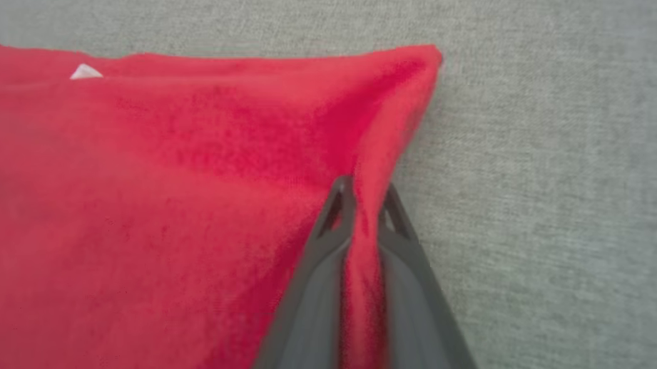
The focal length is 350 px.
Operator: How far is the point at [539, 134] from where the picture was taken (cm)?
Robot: approximately 10.6 cm
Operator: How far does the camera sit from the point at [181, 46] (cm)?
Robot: approximately 16.4 cm
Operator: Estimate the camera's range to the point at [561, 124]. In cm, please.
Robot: approximately 10.5 cm
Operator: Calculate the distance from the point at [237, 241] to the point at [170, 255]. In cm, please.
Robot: approximately 2.3 cm
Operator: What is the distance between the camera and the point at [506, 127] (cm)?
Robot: approximately 10.9 cm
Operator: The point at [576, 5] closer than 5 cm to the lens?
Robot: no
